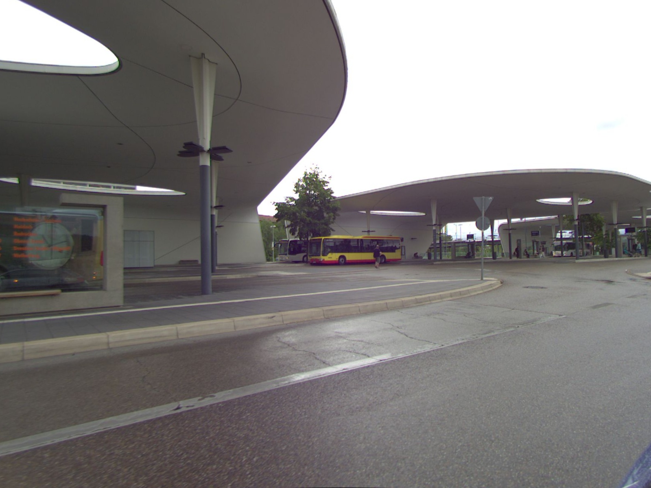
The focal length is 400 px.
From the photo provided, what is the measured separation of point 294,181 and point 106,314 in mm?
37441

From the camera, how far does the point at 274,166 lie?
28.4m

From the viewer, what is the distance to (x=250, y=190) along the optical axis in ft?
122

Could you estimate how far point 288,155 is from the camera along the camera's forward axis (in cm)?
2588

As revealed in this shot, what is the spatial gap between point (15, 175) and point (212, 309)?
28.4 meters

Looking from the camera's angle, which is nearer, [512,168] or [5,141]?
[5,141]

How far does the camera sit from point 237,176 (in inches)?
1194

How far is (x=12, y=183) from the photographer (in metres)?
33.7

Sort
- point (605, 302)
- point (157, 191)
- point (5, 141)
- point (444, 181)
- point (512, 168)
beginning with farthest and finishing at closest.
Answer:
point (157, 191)
point (444, 181)
point (512, 168)
point (5, 141)
point (605, 302)

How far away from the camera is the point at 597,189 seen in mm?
39578

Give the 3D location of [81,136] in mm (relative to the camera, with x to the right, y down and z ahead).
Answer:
(-11964, -5085, 20339)

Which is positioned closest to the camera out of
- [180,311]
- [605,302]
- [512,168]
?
[180,311]

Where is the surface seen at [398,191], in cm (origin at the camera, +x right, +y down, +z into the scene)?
(745, -516, 4078)

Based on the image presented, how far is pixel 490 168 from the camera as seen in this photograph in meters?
34.1

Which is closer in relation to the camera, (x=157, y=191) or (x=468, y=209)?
(x=157, y=191)

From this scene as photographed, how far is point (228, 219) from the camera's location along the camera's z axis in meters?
50.6

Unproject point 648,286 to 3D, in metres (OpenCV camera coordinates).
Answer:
(11.44, 1.44, 13.85)

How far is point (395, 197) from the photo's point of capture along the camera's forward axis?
42971 millimetres

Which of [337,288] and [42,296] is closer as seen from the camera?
[42,296]

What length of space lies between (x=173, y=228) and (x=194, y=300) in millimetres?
38832

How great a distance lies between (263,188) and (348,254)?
11174 mm

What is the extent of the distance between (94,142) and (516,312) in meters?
21.6

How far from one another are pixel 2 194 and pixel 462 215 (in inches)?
2202
